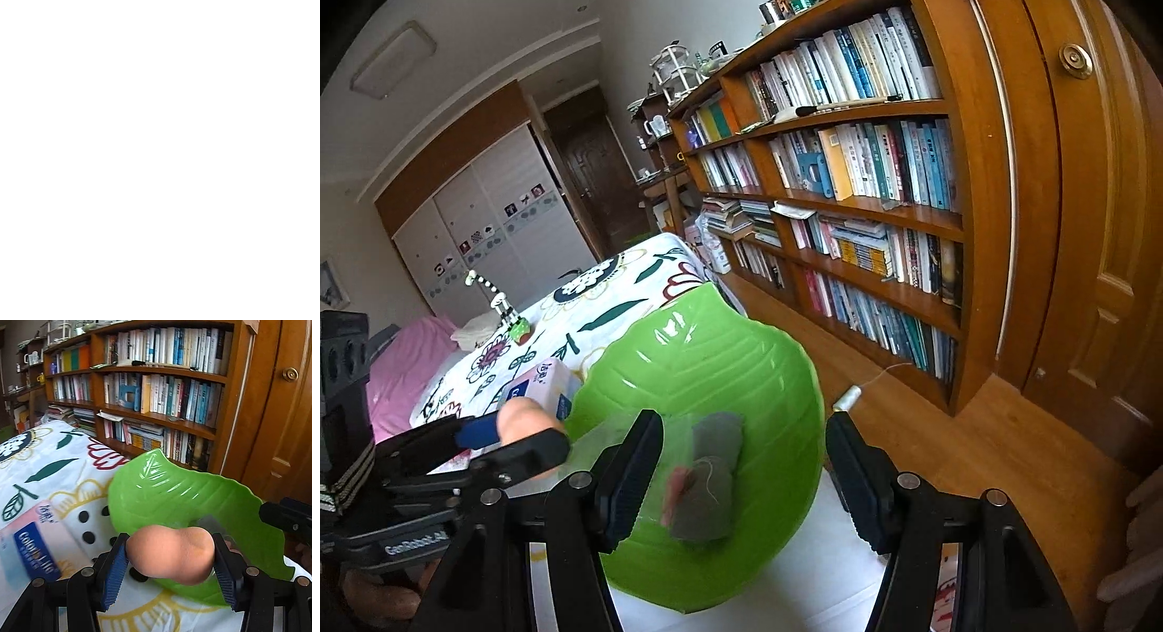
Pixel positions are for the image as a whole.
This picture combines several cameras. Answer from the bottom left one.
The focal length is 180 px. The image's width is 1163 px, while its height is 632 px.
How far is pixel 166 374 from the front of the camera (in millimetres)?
778

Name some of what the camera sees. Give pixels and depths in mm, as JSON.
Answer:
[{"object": "clamped peach sponge", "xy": [171, 554], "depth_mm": 91}]

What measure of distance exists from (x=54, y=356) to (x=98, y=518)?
1.733 meters

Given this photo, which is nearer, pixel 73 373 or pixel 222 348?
pixel 222 348

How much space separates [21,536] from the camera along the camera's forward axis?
0.137 meters

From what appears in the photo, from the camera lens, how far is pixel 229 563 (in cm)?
7.9

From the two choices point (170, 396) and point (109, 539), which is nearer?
point (109, 539)

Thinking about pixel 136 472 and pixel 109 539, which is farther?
pixel 136 472

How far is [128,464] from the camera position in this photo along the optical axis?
243 millimetres

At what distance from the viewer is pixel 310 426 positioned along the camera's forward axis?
0.598 metres

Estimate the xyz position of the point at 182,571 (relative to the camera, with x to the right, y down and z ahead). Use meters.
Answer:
(0.014, 0.053, 0.089)

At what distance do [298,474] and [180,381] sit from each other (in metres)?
0.777

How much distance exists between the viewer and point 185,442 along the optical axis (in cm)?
92.1

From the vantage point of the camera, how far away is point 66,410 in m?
1.294

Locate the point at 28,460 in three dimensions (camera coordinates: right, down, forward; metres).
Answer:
(-0.277, -0.039, 0.319)

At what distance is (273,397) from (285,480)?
1.512 feet

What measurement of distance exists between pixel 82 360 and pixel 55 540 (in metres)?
1.362

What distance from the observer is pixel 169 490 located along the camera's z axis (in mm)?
260
